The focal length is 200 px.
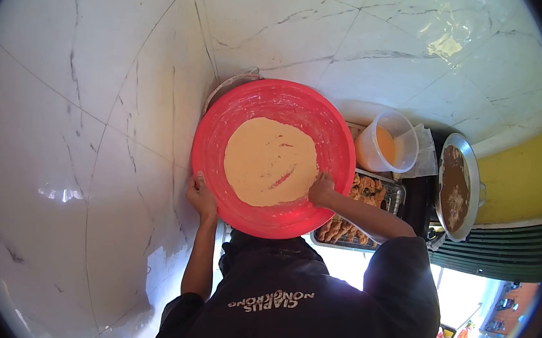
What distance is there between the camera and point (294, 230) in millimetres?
501

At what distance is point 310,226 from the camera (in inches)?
19.83

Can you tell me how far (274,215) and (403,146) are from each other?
553 mm

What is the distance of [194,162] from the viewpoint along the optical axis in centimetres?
48.9

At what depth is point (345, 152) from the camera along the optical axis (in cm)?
55.1

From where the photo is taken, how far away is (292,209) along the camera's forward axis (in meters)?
0.62

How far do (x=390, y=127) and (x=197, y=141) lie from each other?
2.187 feet

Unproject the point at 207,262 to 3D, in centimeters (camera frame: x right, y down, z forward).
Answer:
(-14.6, 22.3, 41.4)

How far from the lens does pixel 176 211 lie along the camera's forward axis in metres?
0.46

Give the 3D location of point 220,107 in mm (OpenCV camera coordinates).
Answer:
(-141, -172, 523)

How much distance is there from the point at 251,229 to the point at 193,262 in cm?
17.2

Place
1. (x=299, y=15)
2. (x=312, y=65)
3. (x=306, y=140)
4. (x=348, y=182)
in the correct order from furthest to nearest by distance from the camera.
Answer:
(x=306, y=140)
(x=348, y=182)
(x=312, y=65)
(x=299, y=15)

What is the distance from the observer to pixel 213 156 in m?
0.58

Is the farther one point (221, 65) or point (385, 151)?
point (385, 151)

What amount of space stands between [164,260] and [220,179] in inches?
11.72

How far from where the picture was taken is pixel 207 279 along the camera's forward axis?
0.40 metres

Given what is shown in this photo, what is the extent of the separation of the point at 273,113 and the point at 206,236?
448 millimetres

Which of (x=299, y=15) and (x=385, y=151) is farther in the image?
(x=385, y=151)

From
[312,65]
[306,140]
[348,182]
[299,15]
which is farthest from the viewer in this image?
[306,140]

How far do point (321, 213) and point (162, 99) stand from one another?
19.28 inches

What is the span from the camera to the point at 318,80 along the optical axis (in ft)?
1.68

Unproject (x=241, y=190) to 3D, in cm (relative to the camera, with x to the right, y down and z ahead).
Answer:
(-9.5, 7.1, 64.4)

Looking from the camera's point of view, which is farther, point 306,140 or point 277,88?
point 306,140
